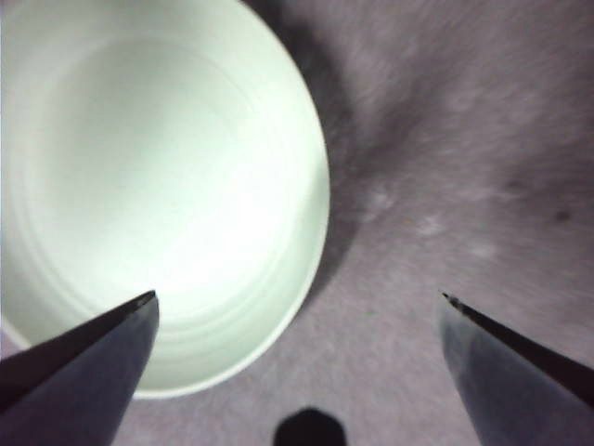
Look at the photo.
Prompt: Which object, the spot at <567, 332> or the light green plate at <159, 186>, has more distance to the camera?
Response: The light green plate at <159, 186> sits farther back.

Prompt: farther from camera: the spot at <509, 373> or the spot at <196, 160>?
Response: The spot at <196, 160> is more distant.

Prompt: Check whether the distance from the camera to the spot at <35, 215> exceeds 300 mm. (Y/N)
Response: N

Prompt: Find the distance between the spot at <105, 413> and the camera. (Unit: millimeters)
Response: About 101 mm from the camera.

